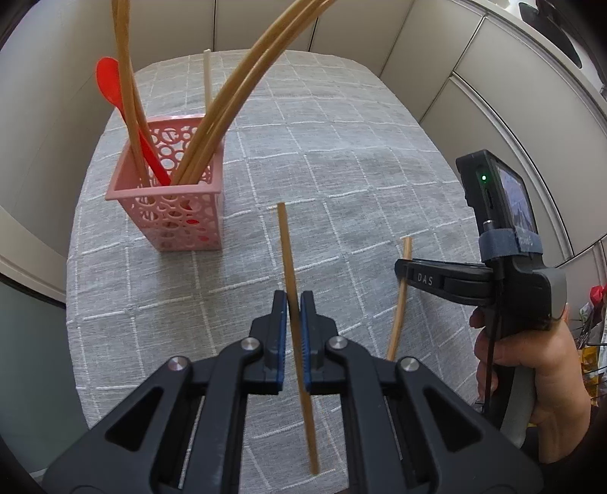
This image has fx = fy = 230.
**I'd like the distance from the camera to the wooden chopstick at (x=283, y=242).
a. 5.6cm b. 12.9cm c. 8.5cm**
b.

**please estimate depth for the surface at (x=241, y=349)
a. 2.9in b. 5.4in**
a.

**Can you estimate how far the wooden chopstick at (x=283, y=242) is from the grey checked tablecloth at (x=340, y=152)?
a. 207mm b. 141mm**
a.

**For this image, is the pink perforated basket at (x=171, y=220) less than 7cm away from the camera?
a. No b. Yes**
a.

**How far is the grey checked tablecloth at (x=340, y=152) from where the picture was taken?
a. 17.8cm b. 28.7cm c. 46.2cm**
b.

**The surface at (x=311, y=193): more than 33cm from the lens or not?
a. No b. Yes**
a.

